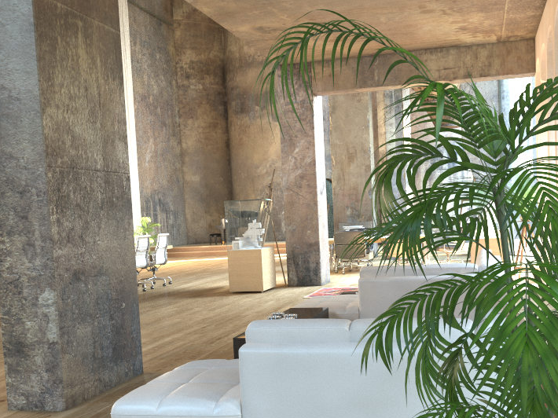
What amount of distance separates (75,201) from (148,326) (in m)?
3.65

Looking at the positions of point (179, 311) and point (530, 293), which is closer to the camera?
point (530, 293)

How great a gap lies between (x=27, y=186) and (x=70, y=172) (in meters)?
0.33

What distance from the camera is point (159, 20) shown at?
2647 centimetres

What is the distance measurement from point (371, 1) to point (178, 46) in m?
19.8

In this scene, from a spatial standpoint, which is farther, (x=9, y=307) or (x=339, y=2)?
(x=339, y=2)

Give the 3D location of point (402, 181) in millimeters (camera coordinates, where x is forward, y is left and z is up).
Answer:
(19578, -3515, 762)

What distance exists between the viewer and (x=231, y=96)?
90.8 ft

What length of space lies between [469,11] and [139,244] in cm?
692

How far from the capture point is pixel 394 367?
9.95 ft

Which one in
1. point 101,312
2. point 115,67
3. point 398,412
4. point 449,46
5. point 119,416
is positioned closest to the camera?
point 398,412

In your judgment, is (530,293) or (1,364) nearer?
(530,293)

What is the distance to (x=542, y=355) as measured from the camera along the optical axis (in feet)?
5.10

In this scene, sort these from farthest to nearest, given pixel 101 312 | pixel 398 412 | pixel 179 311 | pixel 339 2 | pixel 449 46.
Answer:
pixel 449 46
pixel 179 311
pixel 339 2
pixel 101 312
pixel 398 412

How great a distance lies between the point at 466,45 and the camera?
11.3 metres

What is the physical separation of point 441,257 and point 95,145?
13708mm

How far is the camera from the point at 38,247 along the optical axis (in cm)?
466

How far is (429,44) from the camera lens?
11.1 metres

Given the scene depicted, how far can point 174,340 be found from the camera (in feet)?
23.5

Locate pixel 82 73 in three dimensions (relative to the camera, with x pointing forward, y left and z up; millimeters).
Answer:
(5143, 1404, 965)

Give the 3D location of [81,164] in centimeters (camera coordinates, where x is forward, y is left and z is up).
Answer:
(503, 140, 31)

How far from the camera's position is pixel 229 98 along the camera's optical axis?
91.4 feet

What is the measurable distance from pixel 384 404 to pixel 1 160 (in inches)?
122
